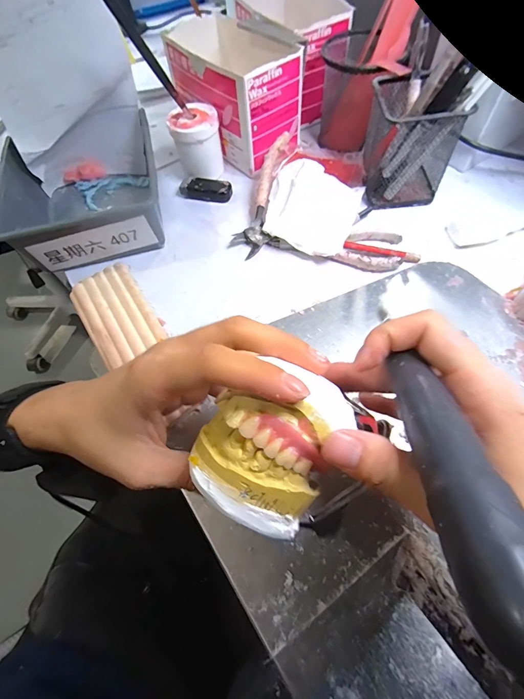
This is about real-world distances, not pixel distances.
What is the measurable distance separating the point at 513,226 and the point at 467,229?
0.152ft

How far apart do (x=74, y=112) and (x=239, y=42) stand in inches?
8.52

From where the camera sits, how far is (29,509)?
42.66 inches

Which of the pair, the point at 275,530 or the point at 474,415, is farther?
the point at 275,530

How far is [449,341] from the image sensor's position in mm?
149

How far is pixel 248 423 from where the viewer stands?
0.505ft

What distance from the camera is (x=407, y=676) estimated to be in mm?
133

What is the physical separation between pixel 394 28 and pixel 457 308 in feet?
0.919

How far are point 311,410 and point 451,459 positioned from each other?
57 mm

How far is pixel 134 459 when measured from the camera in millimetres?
182

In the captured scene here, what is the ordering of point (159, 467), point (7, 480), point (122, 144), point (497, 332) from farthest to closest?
1. point (7, 480)
2. point (122, 144)
3. point (497, 332)
4. point (159, 467)

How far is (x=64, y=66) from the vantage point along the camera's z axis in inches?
13.28

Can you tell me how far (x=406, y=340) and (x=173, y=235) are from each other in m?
0.304

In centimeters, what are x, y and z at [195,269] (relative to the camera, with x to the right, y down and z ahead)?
(-7.0, -8.5, 35.7)

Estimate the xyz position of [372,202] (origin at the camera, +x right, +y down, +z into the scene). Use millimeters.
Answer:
(122, -162, 374)

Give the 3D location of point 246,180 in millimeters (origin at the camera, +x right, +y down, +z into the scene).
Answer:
(-19, -210, 419)

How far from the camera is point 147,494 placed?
45.5 cm

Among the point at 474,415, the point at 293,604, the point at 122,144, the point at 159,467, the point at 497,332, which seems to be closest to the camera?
the point at 474,415

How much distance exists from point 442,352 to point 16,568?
1375mm

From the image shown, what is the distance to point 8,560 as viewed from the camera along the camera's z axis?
102.5 centimetres

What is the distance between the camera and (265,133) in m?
0.384

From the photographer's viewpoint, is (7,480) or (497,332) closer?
(497,332)
